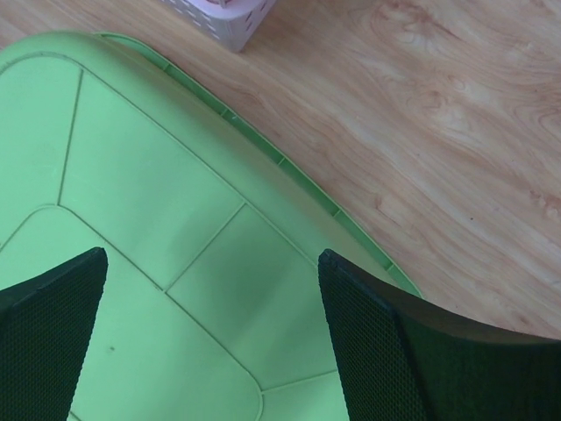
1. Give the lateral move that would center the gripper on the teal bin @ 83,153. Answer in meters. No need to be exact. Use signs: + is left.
0.07
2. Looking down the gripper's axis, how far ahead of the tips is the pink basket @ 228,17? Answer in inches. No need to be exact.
4
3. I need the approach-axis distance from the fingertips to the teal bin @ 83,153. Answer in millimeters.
64
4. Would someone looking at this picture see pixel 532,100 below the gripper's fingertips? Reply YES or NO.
NO
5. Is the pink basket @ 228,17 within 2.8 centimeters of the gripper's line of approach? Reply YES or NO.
NO
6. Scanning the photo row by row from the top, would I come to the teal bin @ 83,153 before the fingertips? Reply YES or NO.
YES
